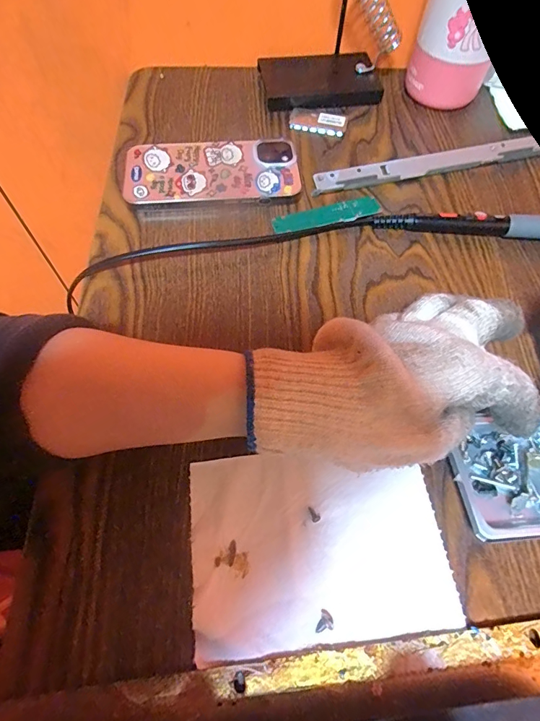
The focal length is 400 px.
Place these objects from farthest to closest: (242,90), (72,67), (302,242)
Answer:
(72,67)
(242,90)
(302,242)

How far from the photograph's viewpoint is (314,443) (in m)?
0.176

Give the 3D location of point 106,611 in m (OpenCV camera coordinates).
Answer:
(-0.082, 0.126, 0.204)

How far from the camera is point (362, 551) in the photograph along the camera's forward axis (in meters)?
0.218

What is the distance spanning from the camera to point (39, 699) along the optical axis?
18.7 cm

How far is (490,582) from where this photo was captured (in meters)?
0.214

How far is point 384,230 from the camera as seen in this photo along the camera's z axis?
320 millimetres

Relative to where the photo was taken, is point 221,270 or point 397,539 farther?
point 221,270

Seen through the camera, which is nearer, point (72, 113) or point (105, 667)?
point (105, 667)

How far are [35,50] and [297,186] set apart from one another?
0.321 meters

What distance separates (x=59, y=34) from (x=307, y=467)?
0.480 metres

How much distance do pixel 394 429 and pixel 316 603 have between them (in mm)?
105

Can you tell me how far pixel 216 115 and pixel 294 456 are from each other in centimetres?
32.5

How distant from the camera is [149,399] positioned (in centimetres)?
20.9

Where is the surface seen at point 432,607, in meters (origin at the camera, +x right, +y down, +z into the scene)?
(0.083, 0.126, 0.207)

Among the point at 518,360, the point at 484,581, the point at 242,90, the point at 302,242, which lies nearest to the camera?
the point at 484,581

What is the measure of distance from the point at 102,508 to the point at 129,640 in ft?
0.217

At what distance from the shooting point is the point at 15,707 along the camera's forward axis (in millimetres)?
185

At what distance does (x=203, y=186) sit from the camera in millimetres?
328

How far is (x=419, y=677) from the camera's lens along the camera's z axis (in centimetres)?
19.1

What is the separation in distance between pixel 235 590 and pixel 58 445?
0.119 m

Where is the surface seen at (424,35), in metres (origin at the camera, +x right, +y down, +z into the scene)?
(0.135, -0.283, 0.353)

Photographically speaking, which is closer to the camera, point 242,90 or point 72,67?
point 242,90
